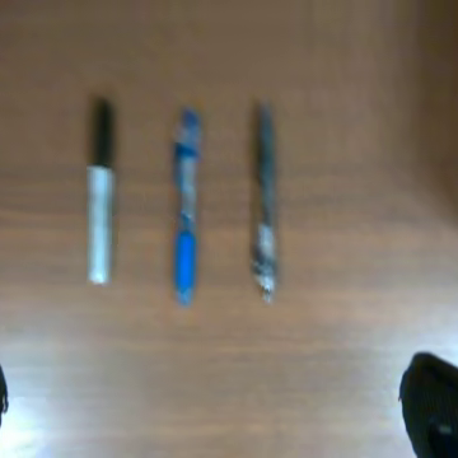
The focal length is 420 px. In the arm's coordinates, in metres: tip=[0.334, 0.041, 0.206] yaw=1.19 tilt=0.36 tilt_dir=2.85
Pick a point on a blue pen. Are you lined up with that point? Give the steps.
Blue pen: pixel (185, 209)
Where the gripper would land: (218, 247)
Offset right in the image ≈ -0.025 m
Offset up in the image ≈ 0.029 m
Image right, in the arm's axes = (cos(yaw), sin(yaw)) = (cos(1.19), sin(1.19)) = (0.372, 0.928)
Image up, in the arm's axes = (-sin(yaw), cos(yaw)) = (-0.928, 0.372)
Move = offset right × image right + offset up × image up = -0.025 × (0.372, 0.928) + 0.029 × (-0.928, 0.372) = (-0.036, -0.012) m
Target = tip + move = (0.334, 0.041) + (-0.036, -0.012) = (0.298, 0.029) m
Length of the move = √((-0.036)² + (-0.012)²) = 0.038 m
Lined up (within 0.02 m)? 0.038 ≥ 0.02, so no
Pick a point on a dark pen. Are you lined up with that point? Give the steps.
Dark pen: pixel (265, 202)
Where the gripper would land: (218, 247)
Offset right in the image ≈ 0.035 m
Offset up in the image ≈ 0.033 m
Image right, in the arm's axes = (cos(yaw), sin(yaw)) = (cos(1.19), sin(1.19)) = (0.372, 0.928)
Image up, in the arm's axes = (-sin(yaw), cos(yaw)) = (-0.928, 0.372)
Move = offset right × image right + offset up × image up = 0.035 × (0.372, 0.928) + 0.033 × (-0.928, 0.372) = (-0.018, 0.045) m
Target = tip + move = (0.334, 0.041) + (-0.018, 0.045) = (0.316, 0.086) m
Length of the move = √((-0.018)² + 0.045²) = 0.048 m
Lined up (within 0.02 m)? 0.048 ≥ 0.02, so no
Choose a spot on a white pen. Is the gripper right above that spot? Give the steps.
White pen: pixel (98, 191)
Where the gripper would land: (218, 247)
Offset right in the image ≈ -0.087 m
Offset up in the image ≈ 0.042 m
Image right, in the arm's axes = (cos(yaw), sin(yaw)) = (cos(1.19), sin(1.19)) = (0.372, 0.928)
Image up, in the arm's axes = (-sin(yaw), cos(yaw)) = (-0.928, 0.372)
Move = offset right × image right + offset up × image up = -0.087 × (0.372, 0.928) + 0.042 × (-0.928, 0.372) = (-0.071, -0.065) m
Target = tip + move = (0.334, 0.041) + (-0.071, -0.065) = (0.263, -0.024) m
Length of the move = √((-0.071)² + (-0.065)²) = 0.096 m
Lined up (within 0.02 m)? 0.096 ≥ 0.02, so no
